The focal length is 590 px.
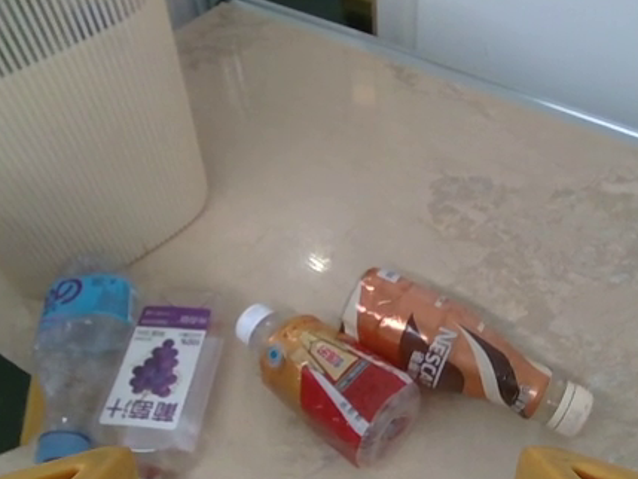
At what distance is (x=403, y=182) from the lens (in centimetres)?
54.8

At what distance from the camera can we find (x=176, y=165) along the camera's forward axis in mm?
486

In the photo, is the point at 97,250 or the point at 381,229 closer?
the point at 97,250

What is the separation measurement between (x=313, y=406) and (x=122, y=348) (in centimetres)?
14.7

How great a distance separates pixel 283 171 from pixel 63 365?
27.1 cm

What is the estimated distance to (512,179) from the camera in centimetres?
53.6

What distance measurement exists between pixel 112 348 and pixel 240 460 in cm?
11.9

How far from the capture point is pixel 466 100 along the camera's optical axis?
624mm

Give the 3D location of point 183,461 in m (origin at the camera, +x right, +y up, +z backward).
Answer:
(-0.091, -0.149, -0.385)

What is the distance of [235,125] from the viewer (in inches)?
25.04

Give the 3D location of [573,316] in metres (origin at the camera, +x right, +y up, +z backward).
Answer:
(0.188, -0.057, -0.430)

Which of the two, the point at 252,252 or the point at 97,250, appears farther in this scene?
the point at 252,252

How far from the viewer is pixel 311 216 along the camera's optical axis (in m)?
0.530

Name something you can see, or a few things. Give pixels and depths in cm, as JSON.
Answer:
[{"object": "red-label bottle", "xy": [336, 380], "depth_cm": 34.9}, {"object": "brown coffee bottle", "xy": [460, 357], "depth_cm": 36.3}]

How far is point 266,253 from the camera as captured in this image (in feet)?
1.656

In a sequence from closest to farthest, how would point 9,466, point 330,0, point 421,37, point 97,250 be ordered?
point 9,466 → point 97,250 → point 421,37 → point 330,0

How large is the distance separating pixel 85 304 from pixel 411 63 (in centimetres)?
45.4

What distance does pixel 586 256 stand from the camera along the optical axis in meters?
0.466
